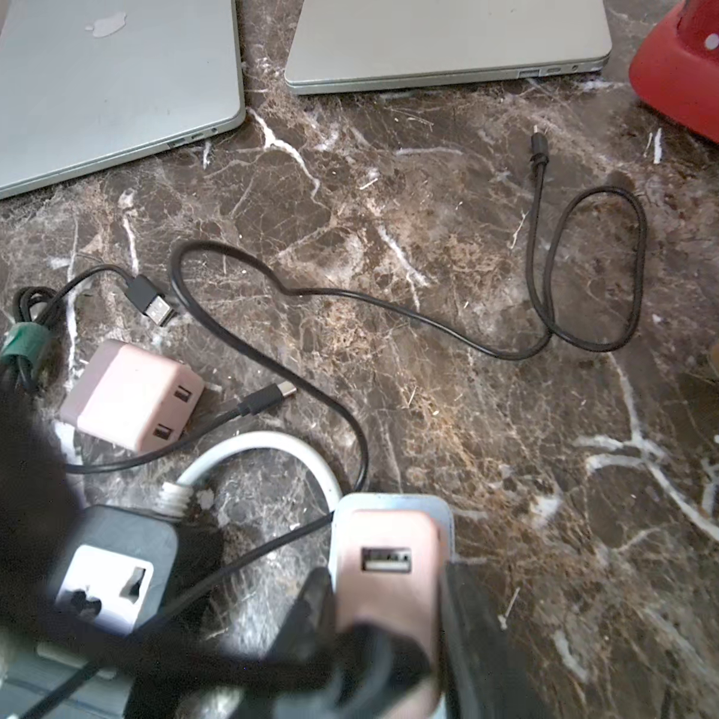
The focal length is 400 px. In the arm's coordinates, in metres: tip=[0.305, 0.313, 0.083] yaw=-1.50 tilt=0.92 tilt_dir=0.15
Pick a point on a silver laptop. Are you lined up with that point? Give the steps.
Silver laptop: at (114, 78)
Where the gripper would land if it went straight down: (392, 586)
Offset right in the picture: about -0.219 m
Offset up in the picture: about 0.311 m
Picture right, in the arm's axes = (cos(yaw), sin(yaw)) = (cos(-1.50), sin(-1.50)) = (0.071, -0.997)
Picture up, in the arm's axes = (-sin(yaw), cos(yaw)) = (0.997, 0.071)
Move = offset right * picture right + offset up * picture up = -0.219 * (0.071, -0.997) + 0.311 * (0.997, 0.071) = (0.295, 0.240) m
Goal = tip + move = (0.305, 0.313) + (0.295, 0.240) = (0.600, 0.553) m
Distance to move = sqrt(0.295^2 + 0.240^2) = 0.380 m
Lined up (within 0.02 m)? 0.380 >= 0.02, so no
